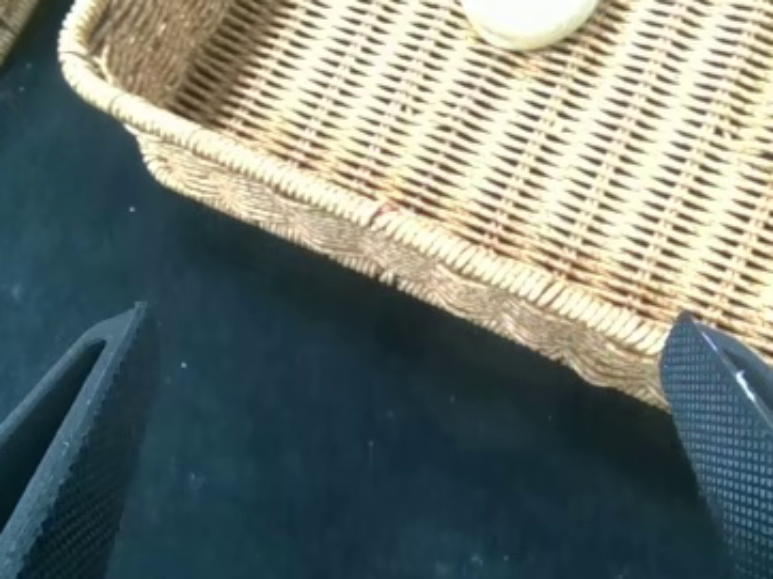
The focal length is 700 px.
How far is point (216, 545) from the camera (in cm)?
26.3
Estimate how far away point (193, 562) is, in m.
0.263
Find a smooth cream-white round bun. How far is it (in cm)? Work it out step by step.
Location: (526, 9)
Opposite edges: (466, 12), (592, 12)
Size in pixels = 592 - 466 = 126 px
True size: about 4.7 cm
Depth = focal length * true size / size in pixels = 700 * 4.7 / 126 = 26.1 cm
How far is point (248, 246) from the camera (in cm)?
28.6
